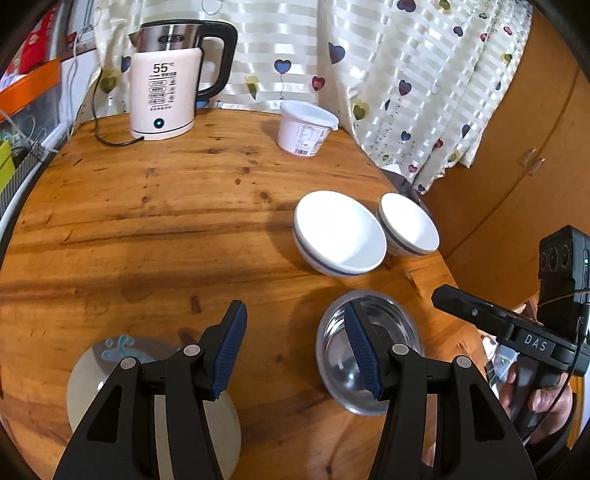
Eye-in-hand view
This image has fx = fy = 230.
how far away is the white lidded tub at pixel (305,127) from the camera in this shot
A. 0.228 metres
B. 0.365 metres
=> B. 0.365 metres
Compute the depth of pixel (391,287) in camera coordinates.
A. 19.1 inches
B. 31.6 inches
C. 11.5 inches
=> C. 11.5 inches
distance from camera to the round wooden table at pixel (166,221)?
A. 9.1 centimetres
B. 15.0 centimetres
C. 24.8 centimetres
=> C. 24.8 centimetres
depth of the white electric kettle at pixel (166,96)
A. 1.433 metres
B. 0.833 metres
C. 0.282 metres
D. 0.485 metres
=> C. 0.282 metres
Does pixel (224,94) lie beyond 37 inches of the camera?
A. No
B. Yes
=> A. No
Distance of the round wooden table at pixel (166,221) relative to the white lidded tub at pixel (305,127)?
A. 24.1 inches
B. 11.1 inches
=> B. 11.1 inches
